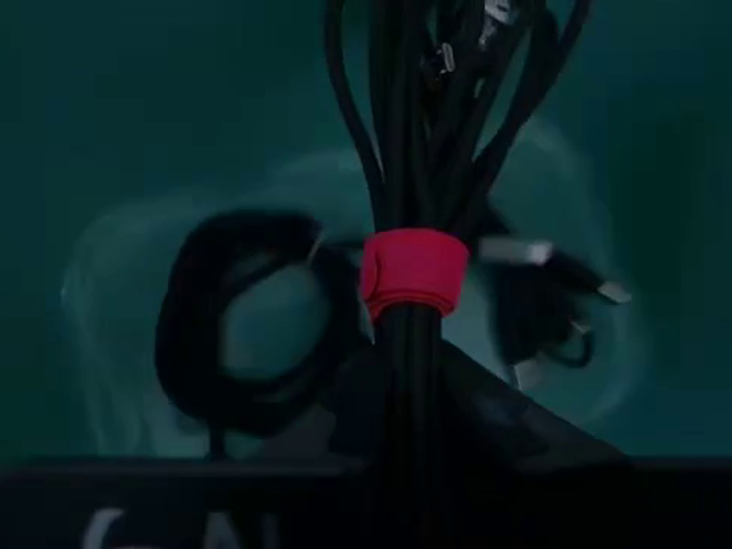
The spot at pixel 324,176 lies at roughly nineteen centimetres from the camera.
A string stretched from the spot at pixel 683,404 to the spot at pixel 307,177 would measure seventeen centimetres.
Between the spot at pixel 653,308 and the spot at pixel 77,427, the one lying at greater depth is the spot at pixel 653,308.
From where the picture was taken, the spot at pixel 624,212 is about twenty-one centimetres away.
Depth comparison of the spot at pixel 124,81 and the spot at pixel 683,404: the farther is the spot at pixel 683,404.
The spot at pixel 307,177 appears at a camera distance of nineteen centimetres.
